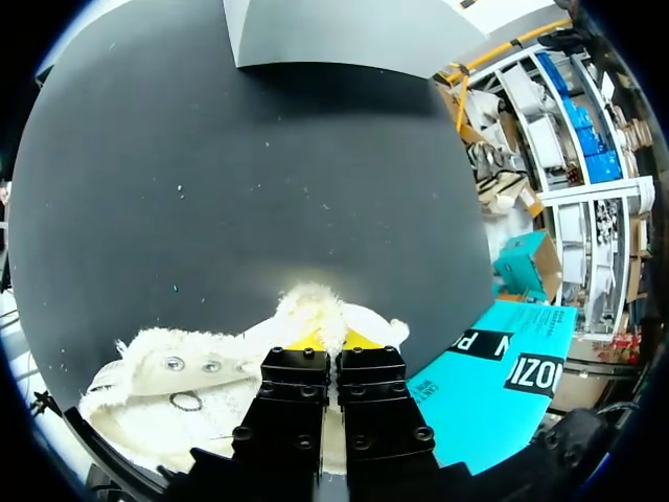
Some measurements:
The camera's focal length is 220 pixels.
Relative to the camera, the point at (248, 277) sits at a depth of 15.2 cm.
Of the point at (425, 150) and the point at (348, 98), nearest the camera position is the point at (348, 98).
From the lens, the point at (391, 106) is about 21.7 cm away.
